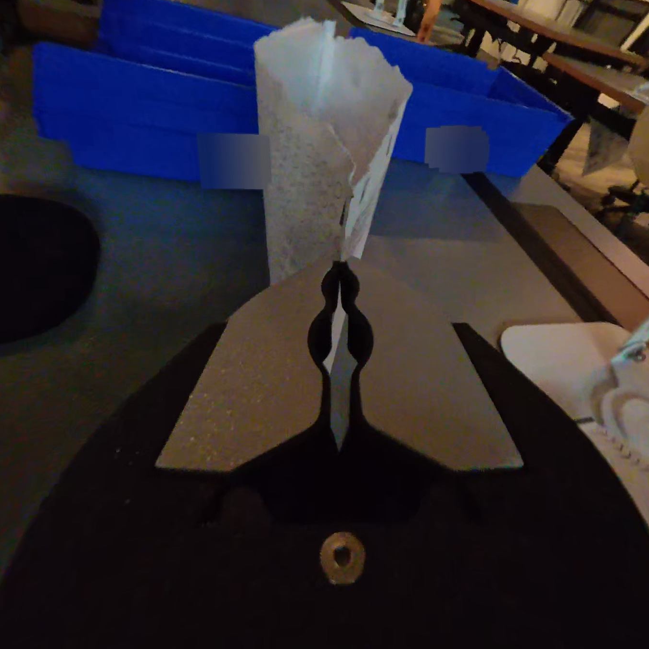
Measured from the camera, the farther of the surface at (x=235, y=466) and the surface at (x=430, y=18) is the surface at (x=430, y=18).
The z-distance from the camera to the surface at (x=57, y=23) is 47.1 cm.
In this image, the depth of the surface at (x=617, y=116) is roughly 156.1 cm.
The estimated depth of the surface at (x=168, y=61) from the camera is 43.5 cm.
The z-distance from the camera to the surface at (x=312, y=300) is 10.3 cm.
